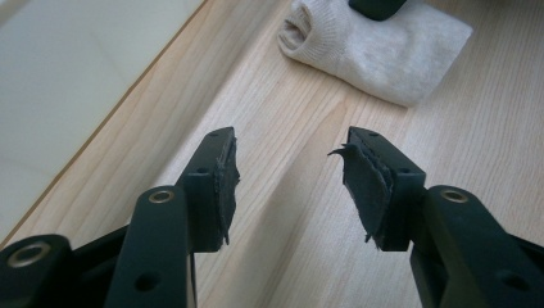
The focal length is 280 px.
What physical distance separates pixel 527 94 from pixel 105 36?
0.232 meters

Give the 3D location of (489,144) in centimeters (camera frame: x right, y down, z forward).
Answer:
(12.2, -0.6, 15.5)

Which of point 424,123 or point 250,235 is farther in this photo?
point 424,123

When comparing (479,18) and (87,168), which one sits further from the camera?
(479,18)

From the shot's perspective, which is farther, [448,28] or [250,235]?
[448,28]

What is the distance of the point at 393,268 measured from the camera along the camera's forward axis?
0.431 ft

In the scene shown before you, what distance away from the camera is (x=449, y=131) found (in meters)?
0.157

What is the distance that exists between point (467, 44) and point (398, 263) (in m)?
0.147

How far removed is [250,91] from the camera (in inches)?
6.28

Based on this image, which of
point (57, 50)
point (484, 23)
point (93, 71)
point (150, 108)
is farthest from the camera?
point (484, 23)

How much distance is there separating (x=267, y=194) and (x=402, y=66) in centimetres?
10.4

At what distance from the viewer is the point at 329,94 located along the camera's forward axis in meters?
0.161

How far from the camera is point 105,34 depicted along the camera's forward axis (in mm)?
118

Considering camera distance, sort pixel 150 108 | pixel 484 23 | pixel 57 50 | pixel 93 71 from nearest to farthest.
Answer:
pixel 57 50
pixel 93 71
pixel 150 108
pixel 484 23

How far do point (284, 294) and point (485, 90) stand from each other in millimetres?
165

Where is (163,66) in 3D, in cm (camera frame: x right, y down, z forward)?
(-6.4, -5.2, 16.3)

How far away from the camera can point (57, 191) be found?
136 mm

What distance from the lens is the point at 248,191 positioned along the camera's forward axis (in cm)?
14.1

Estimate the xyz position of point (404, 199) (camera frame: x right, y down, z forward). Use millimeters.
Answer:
(35, 12, 73)

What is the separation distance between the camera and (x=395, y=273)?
0.131 metres

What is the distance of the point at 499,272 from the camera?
1.91 inches

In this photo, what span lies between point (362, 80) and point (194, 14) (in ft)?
0.366

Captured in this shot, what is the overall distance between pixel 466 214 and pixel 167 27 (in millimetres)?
163
